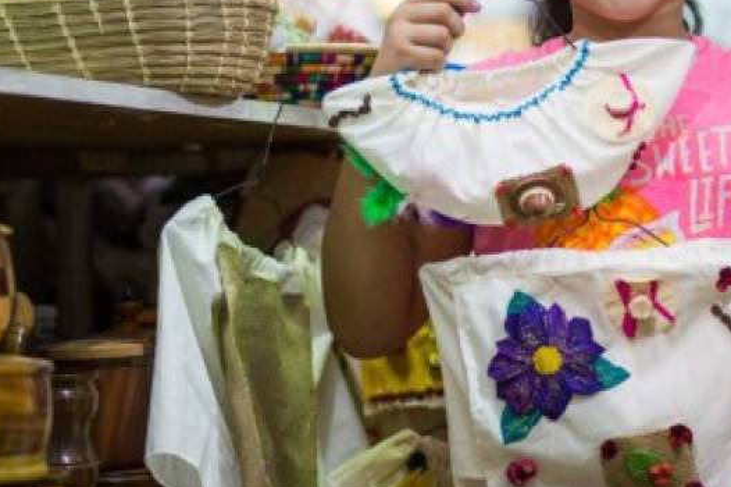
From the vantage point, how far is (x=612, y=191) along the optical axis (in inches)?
93.9

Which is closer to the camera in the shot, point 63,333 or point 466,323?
point 466,323

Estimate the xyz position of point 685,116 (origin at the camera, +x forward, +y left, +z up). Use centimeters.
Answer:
(241, -40, 16)

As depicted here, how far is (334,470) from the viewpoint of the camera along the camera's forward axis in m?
2.80

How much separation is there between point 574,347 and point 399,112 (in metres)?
0.36

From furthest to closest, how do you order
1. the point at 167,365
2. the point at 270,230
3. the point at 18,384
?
the point at 270,230
the point at 167,365
the point at 18,384

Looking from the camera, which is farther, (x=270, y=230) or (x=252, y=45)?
(x=270, y=230)

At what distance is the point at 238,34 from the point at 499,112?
1.37 ft

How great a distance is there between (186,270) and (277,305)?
6.5 inches

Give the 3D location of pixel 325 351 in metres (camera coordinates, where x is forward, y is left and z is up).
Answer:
(2.89, 0.06, -0.16)

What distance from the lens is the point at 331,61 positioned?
9.40ft

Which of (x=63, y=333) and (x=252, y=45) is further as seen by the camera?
(x=63, y=333)

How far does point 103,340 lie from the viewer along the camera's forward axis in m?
2.62

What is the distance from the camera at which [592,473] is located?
7.58ft

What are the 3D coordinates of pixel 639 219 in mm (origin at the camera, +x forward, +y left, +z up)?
(2371, -341, 30)

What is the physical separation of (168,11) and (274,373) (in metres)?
0.57

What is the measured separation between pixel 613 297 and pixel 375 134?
351 mm

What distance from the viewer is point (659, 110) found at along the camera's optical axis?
2.33 metres

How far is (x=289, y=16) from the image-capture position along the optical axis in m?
3.09

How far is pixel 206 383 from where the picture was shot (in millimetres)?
2624

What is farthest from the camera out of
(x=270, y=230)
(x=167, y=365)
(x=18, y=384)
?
(x=270, y=230)

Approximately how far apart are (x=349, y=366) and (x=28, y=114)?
690 mm

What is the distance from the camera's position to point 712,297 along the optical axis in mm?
2304
